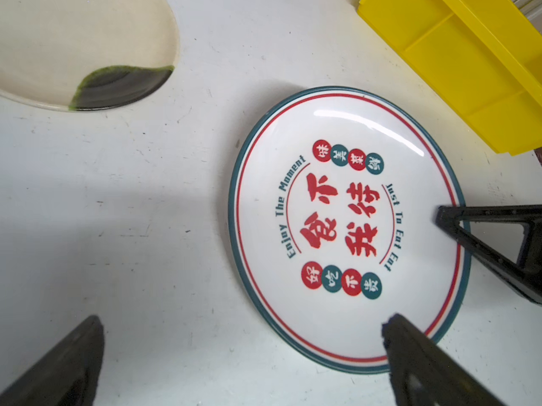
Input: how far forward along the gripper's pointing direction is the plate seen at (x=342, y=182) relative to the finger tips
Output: 0.15 m
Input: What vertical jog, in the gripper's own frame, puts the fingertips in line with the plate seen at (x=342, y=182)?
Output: Down by 0.03 m
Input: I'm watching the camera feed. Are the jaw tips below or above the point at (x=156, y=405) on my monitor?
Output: Above
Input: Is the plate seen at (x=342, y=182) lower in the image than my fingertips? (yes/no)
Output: No
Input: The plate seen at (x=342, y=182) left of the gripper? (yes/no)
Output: No
